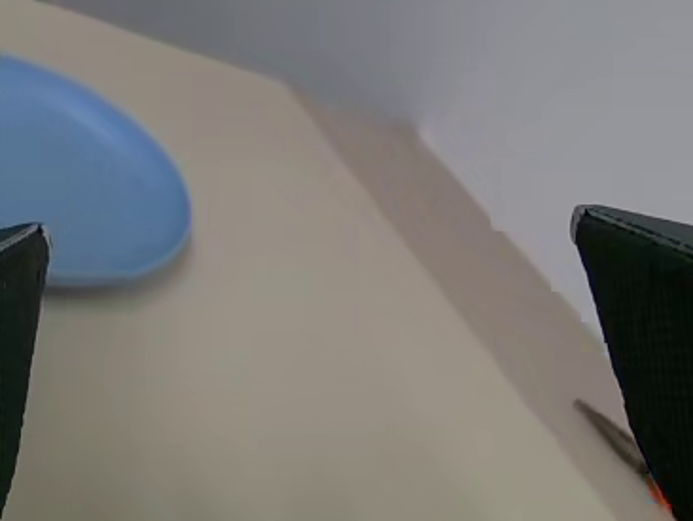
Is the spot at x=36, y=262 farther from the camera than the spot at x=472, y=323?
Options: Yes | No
No
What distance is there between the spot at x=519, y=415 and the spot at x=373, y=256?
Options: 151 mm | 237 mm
151 mm
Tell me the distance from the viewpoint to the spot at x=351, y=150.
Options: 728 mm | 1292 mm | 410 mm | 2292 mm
728 mm
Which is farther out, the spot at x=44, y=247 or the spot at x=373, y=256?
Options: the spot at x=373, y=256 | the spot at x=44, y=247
the spot at x=373, y=256
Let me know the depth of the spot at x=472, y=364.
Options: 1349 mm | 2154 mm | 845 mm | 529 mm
529 mm
